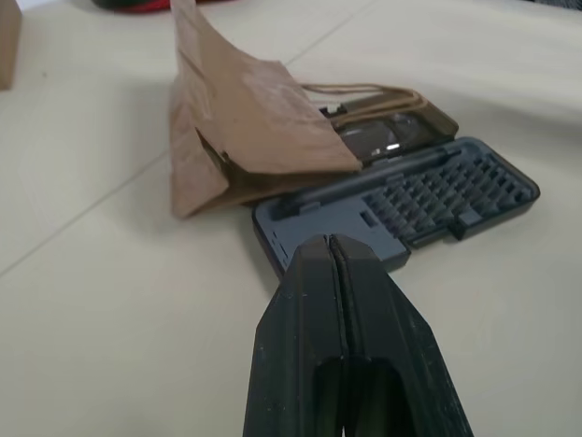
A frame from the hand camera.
Need the farther of the spot at (x=311, y=287) and the spot at (x=127, y=175) from the camera.
Options: the spot at (x=127, y=175) | the spot at (x=311, y=287)
=> the spot at (x=127, y=175)
Need the farther of the spot at (x=261, y=360) and the spot at (x=331, y=186) from the camera.
Options: the spot at (x=261, y=360) | the spot at (x=331, y=186)
=> the spot at (x=331, y=186)
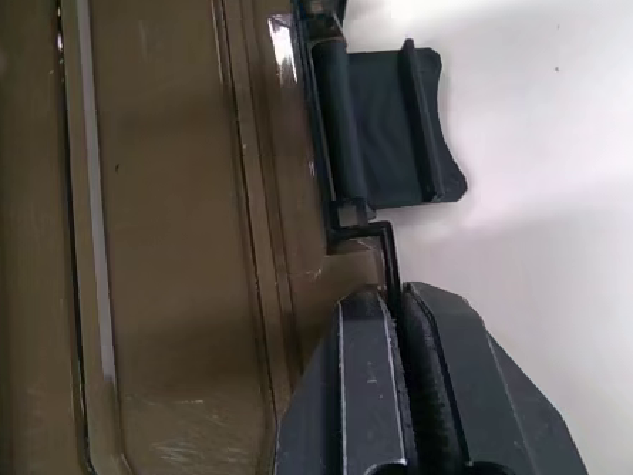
Need the farther of the spot at (x=576, y=81) and the spot at (x=292, y=363) from the camera.
Options: the spot at (x=576, y=81) | the spot at (x=292, y=363)
=> the spot at (x=576, y=81)
Need the farther of the spot at (x=539, y=33) and the spot at (x=226, y=198) from the camera.
Options: the spot at (x=226, y=198) | the spot at (x=539, y=33)
=> the spot at (x=539, y=33)
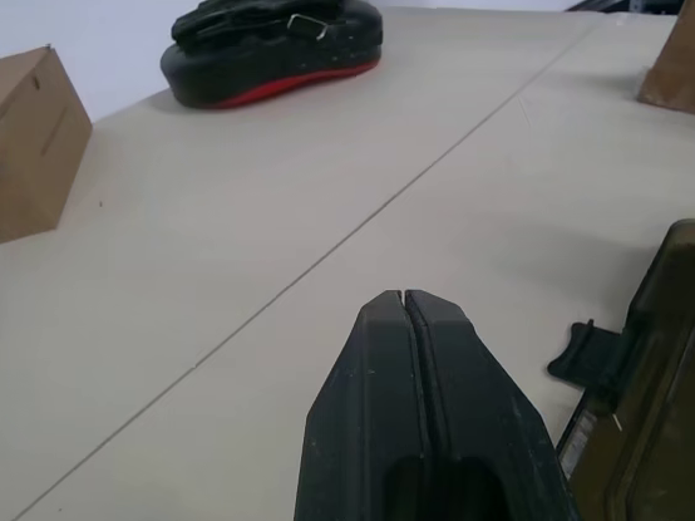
Need the farther of the spot at (x=557, y=396) and the spot at (x=183, y=389) from the camera.
Options: the spot at (x=557, y=396) | the spot at (x=183, y=389)
=> the spot at (x=183, y=389)
Need the farther of the spot at (x=631, y=112) and the spot at (x=617, y=374) from the camera.
Options: the spot at (x=631, y=112) | the spot at (x=617, y=374)
=> the spot at (x=631, y=112)
